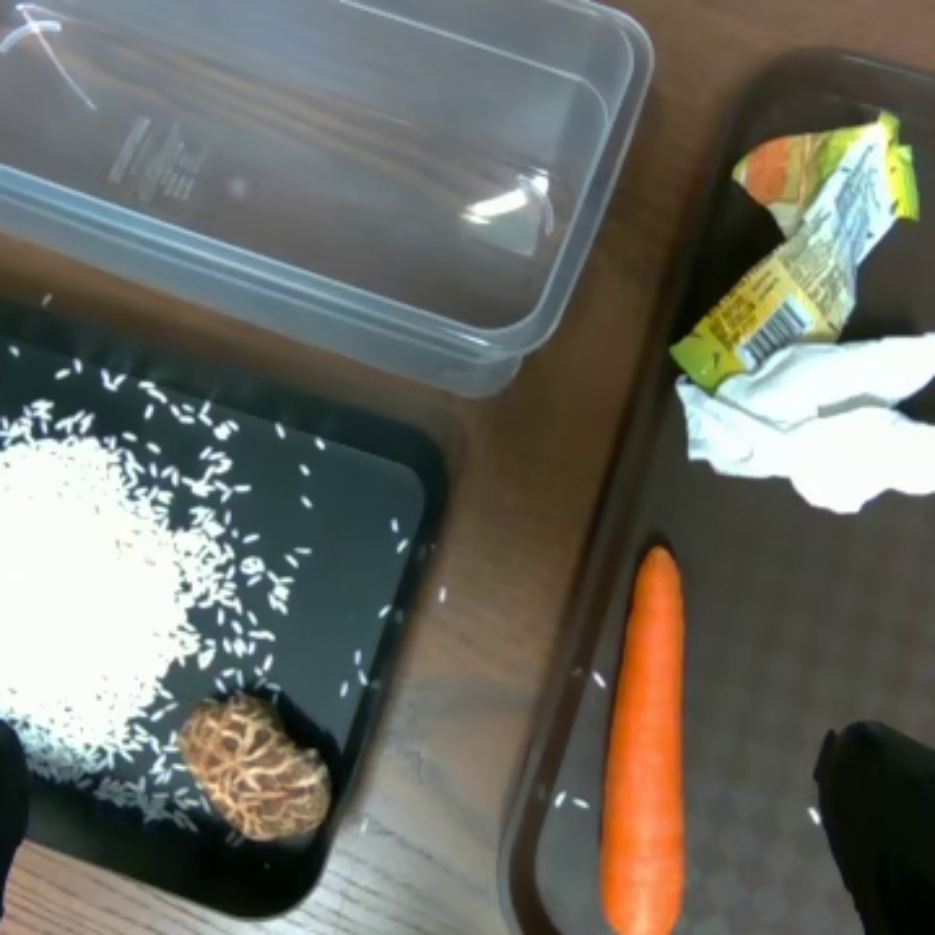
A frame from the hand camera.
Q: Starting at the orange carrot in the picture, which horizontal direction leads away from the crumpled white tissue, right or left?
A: Left
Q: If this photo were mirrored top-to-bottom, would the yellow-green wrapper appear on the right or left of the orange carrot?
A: Right
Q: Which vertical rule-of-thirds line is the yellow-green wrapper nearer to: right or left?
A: Right
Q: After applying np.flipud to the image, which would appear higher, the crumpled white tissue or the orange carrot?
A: The orange carrot
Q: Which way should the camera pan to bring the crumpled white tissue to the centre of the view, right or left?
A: Right
